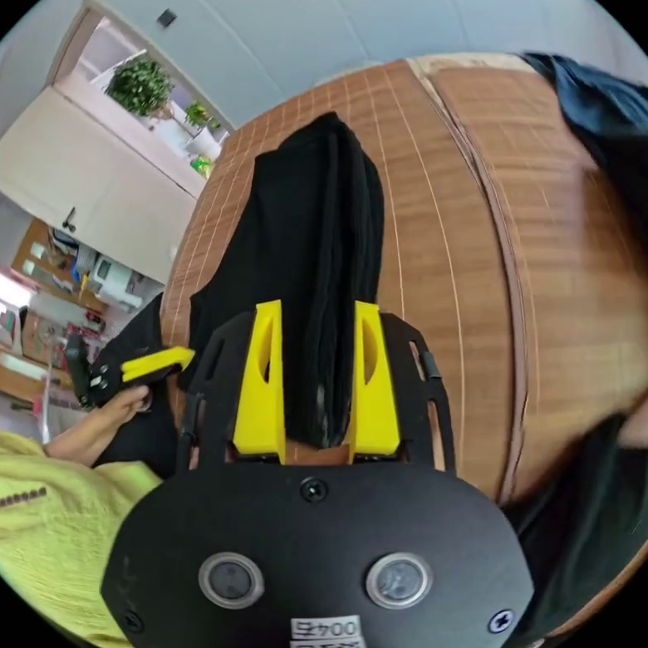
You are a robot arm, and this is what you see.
farther object (the spot at pixel column 291, row 164 | the spot at pixel column 500, row 226): the spot at pixel column 291, row 164
nearer to lens (the spot at pixel column 362, row 429 / the spot at pixel column 296, row 209): the spot at pixel column 362, row 429
deeper object, the spot at pixel column 151, row 139 vs the spot at pixel column 525, row 253: the spot at pixel column 151, row 139
distance from camera to the spot at pixel column 215, row 151: 211 centimeters
dist the spot at pixel column 151, row 139 to the spot at pixel column 362, row 429: 273 centimeters
